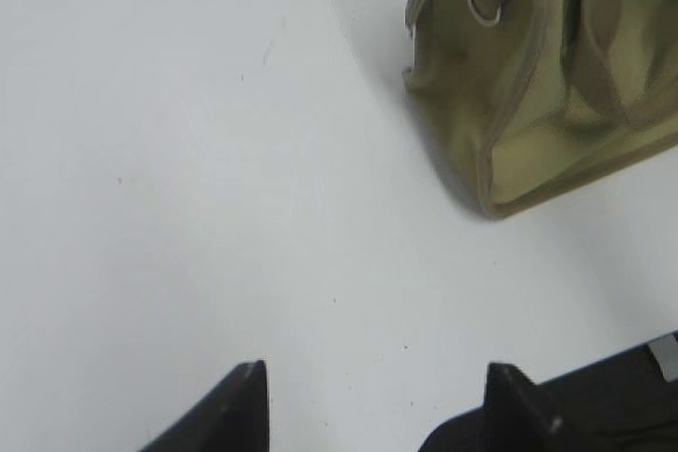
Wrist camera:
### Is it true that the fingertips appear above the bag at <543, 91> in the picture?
no

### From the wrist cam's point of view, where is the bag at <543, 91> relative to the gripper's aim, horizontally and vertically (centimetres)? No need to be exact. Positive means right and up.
(+10, +4)

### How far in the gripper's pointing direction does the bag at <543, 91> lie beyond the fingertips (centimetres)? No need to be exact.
25

